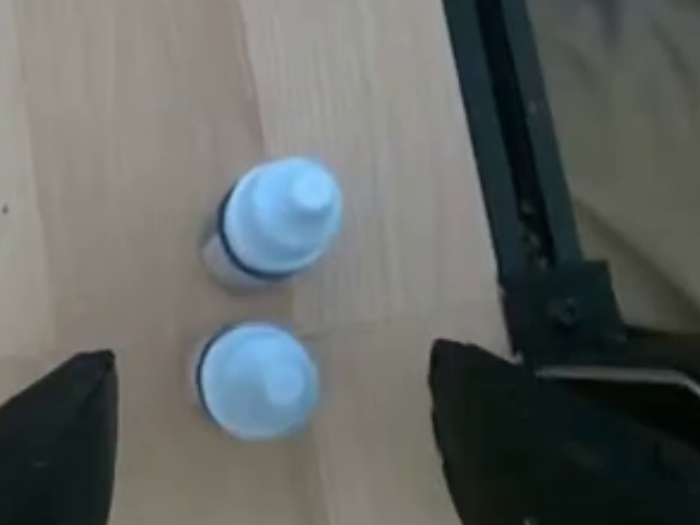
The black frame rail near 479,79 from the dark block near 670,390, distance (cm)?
7.7 cm
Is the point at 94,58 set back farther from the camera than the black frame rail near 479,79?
no
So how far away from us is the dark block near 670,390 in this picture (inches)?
5.1 in
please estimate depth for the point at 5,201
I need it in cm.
14.0 cm
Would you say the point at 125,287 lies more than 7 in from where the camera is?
no
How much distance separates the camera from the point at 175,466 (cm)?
14.5 cm
